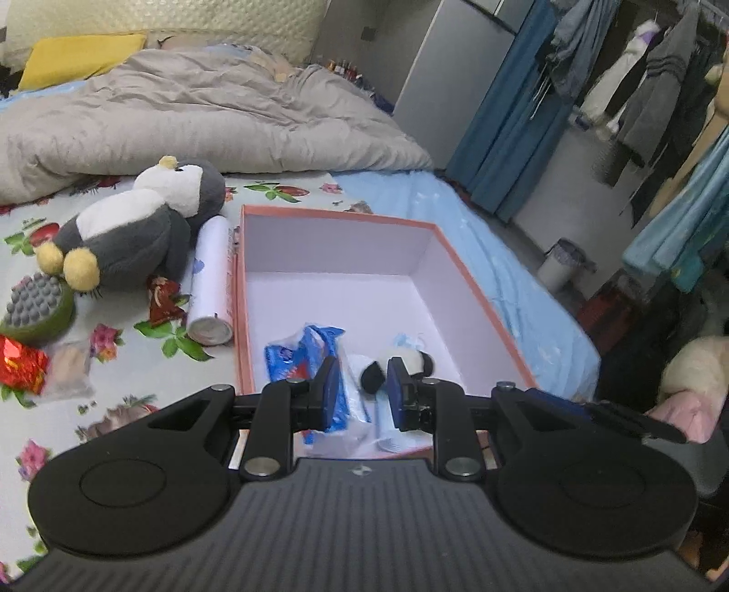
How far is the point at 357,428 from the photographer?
33.5cm

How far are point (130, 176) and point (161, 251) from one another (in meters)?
0.32

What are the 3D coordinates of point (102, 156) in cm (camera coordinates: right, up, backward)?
(-48.6, 24.1, -46.0)

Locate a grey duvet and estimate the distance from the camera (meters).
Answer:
[182, 114], 0.581 meters

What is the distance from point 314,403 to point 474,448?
0.05 m

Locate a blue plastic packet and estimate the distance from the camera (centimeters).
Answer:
[301,351], 38.6 centimeters

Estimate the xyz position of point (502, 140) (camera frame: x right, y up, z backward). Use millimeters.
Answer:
(976, 1024, -2104)

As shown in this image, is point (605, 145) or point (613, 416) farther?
point (605, 145)

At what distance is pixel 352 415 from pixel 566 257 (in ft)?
6.41

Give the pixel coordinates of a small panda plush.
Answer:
[410, 364]

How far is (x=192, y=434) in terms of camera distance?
6.5 centimetres

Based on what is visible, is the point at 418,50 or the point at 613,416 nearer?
the point at 613,416

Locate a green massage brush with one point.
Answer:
(37,305)

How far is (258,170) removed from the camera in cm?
67.5

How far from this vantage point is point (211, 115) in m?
0.61

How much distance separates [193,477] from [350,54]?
2.32 metres

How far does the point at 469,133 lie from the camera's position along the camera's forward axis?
2.23 metres

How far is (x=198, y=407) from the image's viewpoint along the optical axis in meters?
0.08

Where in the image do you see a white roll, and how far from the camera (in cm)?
(212, 283), 39.7 cm

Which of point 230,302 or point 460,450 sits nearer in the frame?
point 460,450

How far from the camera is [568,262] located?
5.945 feet

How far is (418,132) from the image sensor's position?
2.07 metres

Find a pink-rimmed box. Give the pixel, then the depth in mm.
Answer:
[337, 214], 480 mm
